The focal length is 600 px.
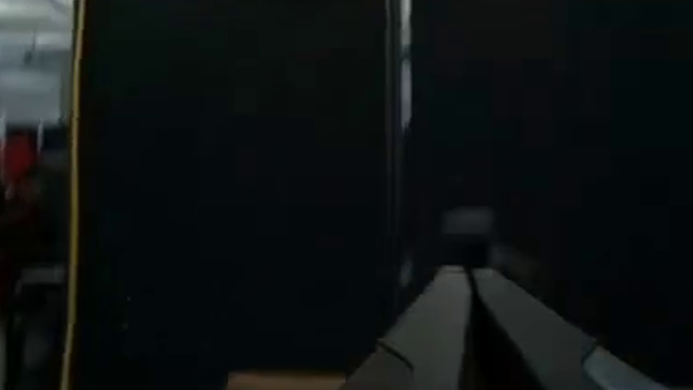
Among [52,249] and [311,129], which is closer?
[311,129]

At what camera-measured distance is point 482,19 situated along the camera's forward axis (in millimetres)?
1197

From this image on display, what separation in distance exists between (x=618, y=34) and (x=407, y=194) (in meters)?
0.532

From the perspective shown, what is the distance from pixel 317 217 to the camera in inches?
50.39

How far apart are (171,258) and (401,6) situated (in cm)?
74.9

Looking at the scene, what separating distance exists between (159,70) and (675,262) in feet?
3.830

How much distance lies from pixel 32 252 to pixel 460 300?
277.1cm

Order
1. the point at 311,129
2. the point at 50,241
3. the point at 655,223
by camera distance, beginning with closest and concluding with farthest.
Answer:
the point at 655,223 < the point at 311,129 < the point at 50,241

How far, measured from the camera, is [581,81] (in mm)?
1144

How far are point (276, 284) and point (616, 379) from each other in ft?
4.142

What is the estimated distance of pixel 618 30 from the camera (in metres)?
1.133

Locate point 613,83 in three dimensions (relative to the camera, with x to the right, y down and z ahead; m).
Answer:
(0.530, -0.221, 1.130)

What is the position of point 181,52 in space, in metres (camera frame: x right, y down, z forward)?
(-0.366, -0.320, 1.374)

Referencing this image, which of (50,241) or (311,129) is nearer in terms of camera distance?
(311,129)

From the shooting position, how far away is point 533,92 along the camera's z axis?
116.6 cm

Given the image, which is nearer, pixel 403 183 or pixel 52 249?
pixel 403 183

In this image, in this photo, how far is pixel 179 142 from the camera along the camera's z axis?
1.374m

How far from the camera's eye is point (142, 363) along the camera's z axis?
1394 millimetres

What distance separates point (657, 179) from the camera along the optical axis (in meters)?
1.098

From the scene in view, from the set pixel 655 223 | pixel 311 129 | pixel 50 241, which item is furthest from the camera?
pixel 50 241

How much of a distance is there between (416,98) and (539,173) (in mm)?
295

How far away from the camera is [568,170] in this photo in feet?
3.742

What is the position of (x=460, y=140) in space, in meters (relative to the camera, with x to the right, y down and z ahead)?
(0.235, -0.111, 1.199)
